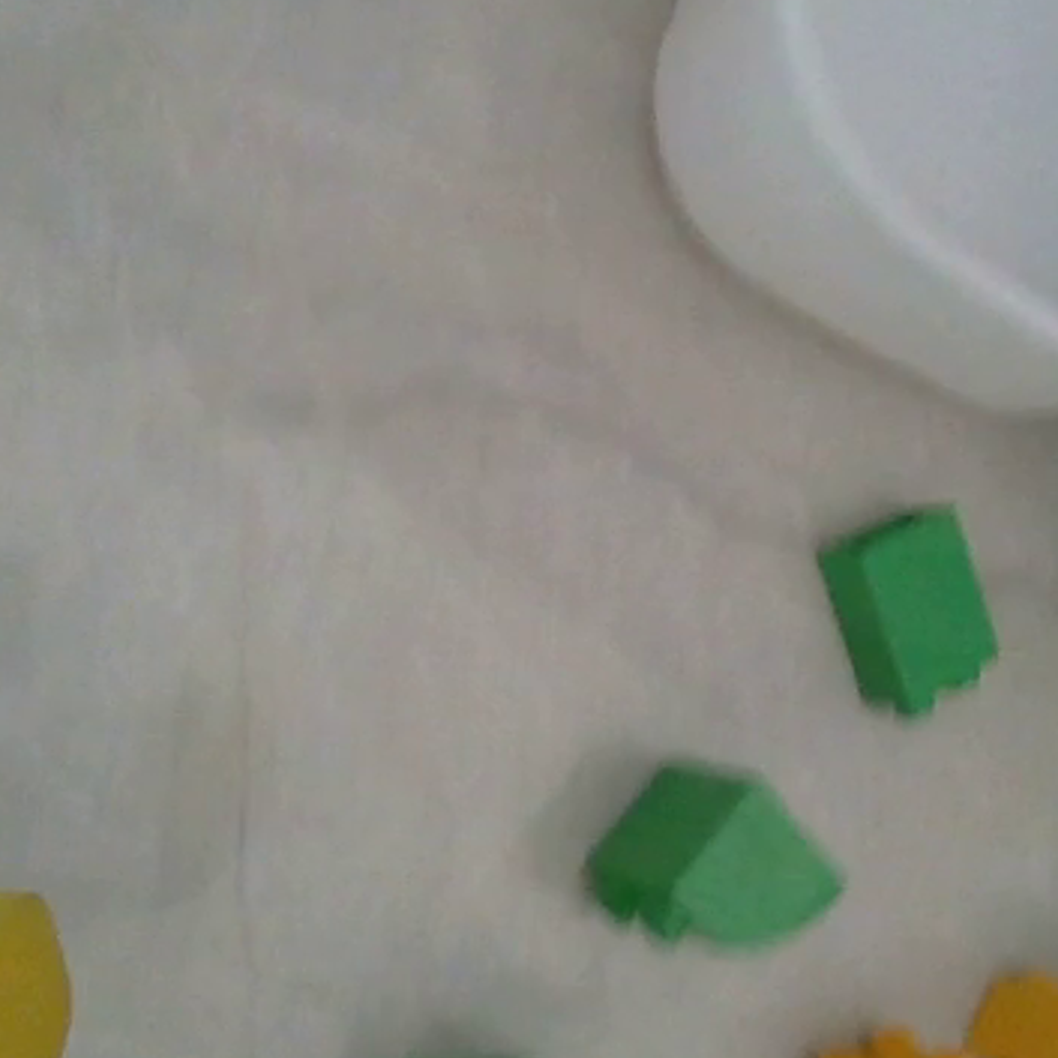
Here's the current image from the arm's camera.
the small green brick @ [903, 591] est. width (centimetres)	3
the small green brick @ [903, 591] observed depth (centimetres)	26
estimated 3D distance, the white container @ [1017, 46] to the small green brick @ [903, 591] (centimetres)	16
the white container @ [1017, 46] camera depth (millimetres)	315
